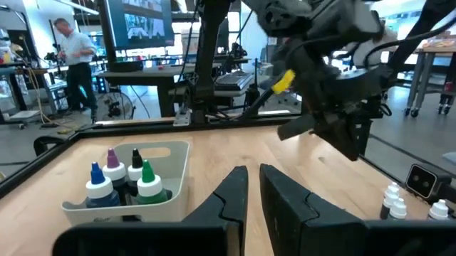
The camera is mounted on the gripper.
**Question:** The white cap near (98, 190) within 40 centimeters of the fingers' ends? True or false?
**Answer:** True.

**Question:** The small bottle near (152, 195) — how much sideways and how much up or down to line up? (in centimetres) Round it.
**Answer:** 10 centimeters left, 11 centimeters down.

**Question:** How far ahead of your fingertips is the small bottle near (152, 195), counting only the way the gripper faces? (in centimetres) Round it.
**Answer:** 13 centimeters.

